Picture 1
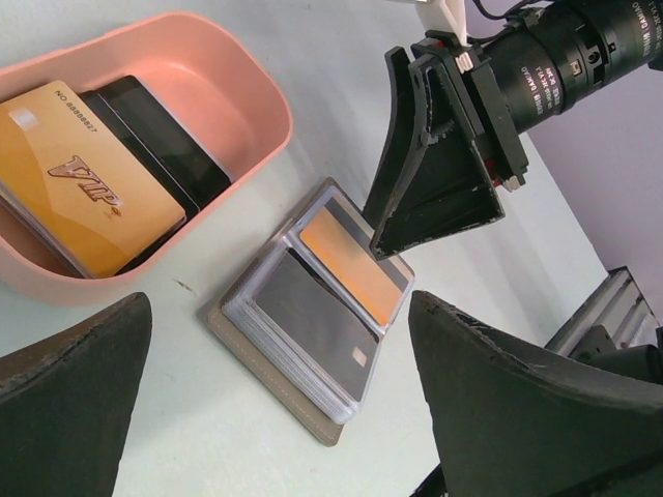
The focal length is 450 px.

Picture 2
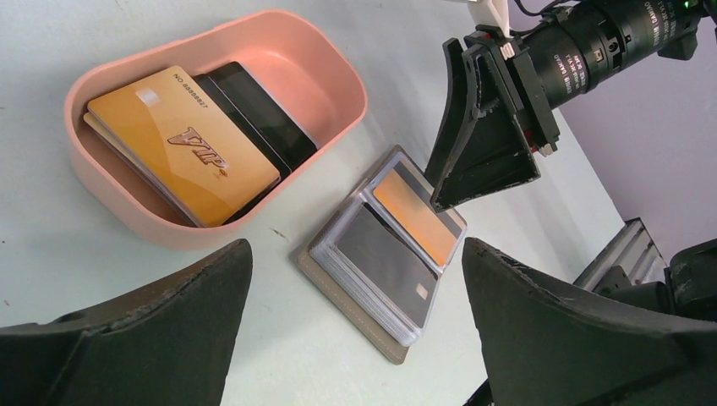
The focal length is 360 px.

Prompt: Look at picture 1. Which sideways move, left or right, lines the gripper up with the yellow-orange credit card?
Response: left

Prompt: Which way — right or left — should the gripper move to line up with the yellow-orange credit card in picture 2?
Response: left

